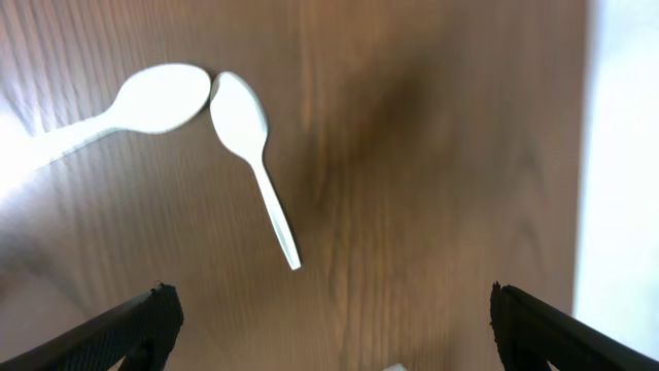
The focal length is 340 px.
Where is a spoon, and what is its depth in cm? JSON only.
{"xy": [237, 111], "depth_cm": 25.0}
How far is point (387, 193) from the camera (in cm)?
31.7
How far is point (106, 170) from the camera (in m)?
0.230
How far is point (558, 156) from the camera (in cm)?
39.2
